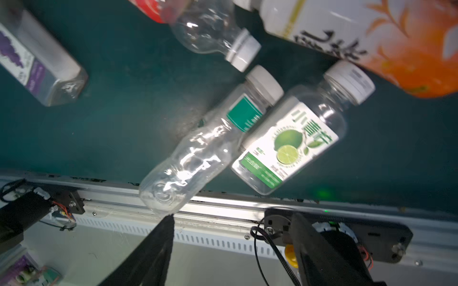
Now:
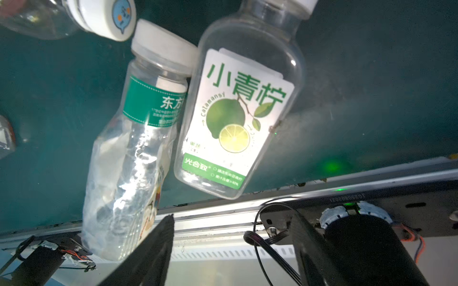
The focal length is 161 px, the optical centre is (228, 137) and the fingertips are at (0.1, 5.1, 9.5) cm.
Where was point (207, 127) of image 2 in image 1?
[273, 142]
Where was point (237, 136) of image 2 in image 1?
[290, 153]
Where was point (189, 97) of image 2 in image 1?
[270, 120]
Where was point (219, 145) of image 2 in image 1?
[275, 155]
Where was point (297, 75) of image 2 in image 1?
[342, 132]
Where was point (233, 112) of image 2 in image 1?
[295, 139]
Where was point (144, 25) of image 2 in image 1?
[263, 70]
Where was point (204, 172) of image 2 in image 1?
[255, 169]
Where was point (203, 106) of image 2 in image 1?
[278, 129]
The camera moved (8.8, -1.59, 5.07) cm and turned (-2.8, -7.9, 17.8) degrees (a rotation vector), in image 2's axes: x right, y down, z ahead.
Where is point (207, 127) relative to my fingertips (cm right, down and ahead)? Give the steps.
Match in image 1: (273, 142)
Lens distortion: small
Without the rotation = (273, 142) rotated by (2.8, 7.9, -17.8) degrees = (296, 116)
Shift in x = 296 - 207 = 89 px
Pixels from centre = 296 - 228 = 68 px
Depth = (focal length * move right - pixels from centre * move ahead) / shift = (161 * 8.8 - 68 * 5.07) / 89 = (1416.8 - 344.76) / 89 = 1072.04 / 89 = 12.0 cm
Right of the camera = (x - centre x) * depth / focal length = (207 - 228) * 12.0 / 161 = -1.6 cm
Down from the camera = (y - centre y) * depth / focal length = (127 - 137) * 12.0 / 161 = -0.7 cm
Offset = (right, down, depth) - fingertips = (-1.6, -0.7, 12.0) - (0.1, 5.1, 9.5) = (-1.7, -5.8, 2.5) cm
Is that point where the fingertips would close? no
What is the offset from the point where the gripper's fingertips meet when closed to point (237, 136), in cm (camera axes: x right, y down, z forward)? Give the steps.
Match in image 1: (290, 153)
Lens distortion: small
Without the rotation = (290, 153) rotated by (2.8, 7.9, -17.8) degrees = (318, 121)
Shift in x = 318 - 237 = 81 px
Pixels from centre = 318 - 228 = 90 px
Depth = (focal length * move right - pixels from centre * move ahead) / shift = (161 * 8.8 - 90 * 5.07) / 81 = (1416.8 - 456.3) / 81 = 960.5 / 81 = 11.9 cm
Right of the camera = (x - centre x) * depth / focal length = (237 - 228) * 11.9 / 161 = 0.7 cm
Down from the camera = (y - centre y) * depth / focal length = (136 - 137) * 11.9 / 161 = -0.1 cm
Offset = (right, down, depth) - fingertips = (0.7, -0.1, 11.9) - (0.1, 5.1, 9.5) = (0.6, -5.2, 2.4) cm
Is that point where the fingertips would close? no
